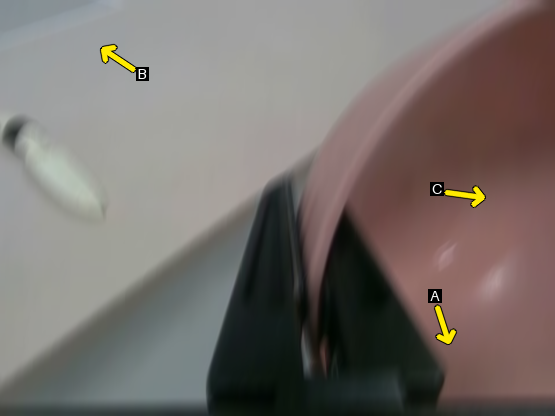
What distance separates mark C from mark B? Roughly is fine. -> It's about 52 centimetres.
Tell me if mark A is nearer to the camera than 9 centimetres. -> no
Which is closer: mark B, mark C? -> Pretty sure it's mark C.
